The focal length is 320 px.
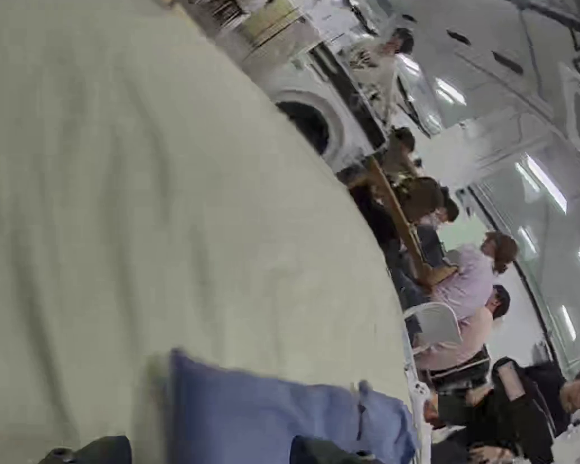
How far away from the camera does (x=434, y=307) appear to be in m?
1.485

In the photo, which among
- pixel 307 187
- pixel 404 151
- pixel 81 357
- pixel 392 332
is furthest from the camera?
pixel 404 151

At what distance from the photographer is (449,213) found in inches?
115.43

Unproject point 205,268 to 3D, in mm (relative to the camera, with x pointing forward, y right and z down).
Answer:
(227, -61, 26)

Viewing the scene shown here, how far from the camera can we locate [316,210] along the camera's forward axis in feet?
2.090

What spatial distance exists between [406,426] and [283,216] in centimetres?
33.4

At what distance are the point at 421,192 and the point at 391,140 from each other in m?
0.345

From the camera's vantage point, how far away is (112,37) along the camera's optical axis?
0.949 feet

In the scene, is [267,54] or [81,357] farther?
[267,54]

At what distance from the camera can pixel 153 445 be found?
0.121 m

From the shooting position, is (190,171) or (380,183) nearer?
(190,171)

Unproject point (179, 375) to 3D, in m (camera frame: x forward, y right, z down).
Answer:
(0.151, -0.057, 0.076)

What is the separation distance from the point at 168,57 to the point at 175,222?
1.037 feet

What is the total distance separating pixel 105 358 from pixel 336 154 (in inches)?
58.91

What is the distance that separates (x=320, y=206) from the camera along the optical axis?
0.699m

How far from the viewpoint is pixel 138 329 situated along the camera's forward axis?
0.149 metres

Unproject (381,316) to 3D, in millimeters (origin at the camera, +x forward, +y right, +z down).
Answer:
(778, 238, 201)

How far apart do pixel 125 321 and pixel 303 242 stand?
33.5 cm

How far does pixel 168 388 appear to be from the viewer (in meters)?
0.147

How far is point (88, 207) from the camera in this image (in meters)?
0.156

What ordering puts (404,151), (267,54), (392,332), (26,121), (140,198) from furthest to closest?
1. (404,151)
2. (267,54)
3. (392,332)
4. (140,198)
5. (26,121)

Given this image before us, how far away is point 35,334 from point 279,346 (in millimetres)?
206

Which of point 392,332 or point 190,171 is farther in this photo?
point 392,332
